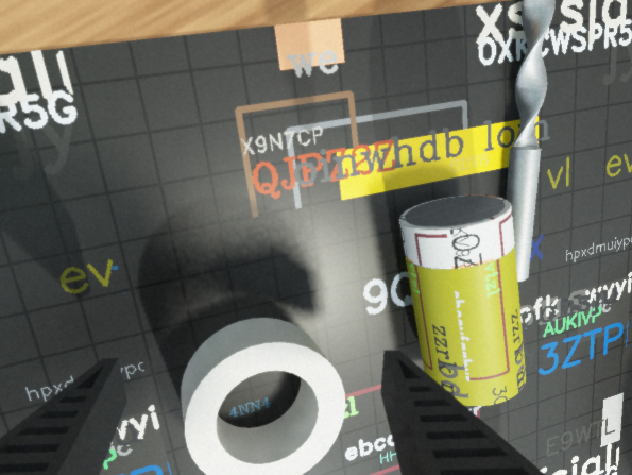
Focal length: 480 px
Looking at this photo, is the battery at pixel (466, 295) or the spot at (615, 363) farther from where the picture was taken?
the spot at (615, 363)

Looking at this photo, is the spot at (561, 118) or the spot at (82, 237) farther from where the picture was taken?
the spot at (561, 118)

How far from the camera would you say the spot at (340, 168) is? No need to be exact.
approx. 15 centimeters

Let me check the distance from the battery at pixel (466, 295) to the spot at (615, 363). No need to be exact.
approx. 12 centimeters

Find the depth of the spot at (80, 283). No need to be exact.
approx. 14 centimeters

